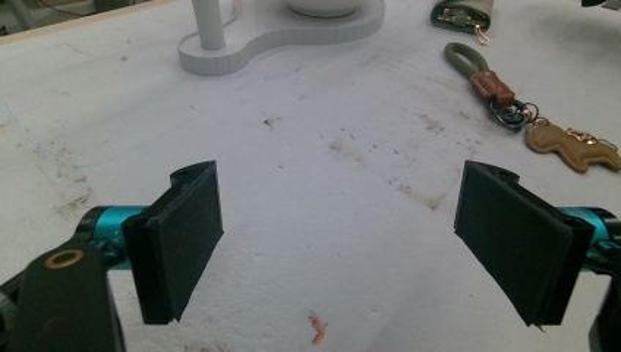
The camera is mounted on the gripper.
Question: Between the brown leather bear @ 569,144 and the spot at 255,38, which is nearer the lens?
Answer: The brown leather bear @ 569,144 is the nearer one.

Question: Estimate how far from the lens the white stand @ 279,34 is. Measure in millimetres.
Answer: Approximately 293 mm.

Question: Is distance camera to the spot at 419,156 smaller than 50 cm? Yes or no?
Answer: yes

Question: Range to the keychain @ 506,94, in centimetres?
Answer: 23.5 cm from the camera.

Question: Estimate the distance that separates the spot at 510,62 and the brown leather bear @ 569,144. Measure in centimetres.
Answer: The distance is about 13.0 cm.

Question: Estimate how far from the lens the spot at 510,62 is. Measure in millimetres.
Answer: It's about 303 mm away.

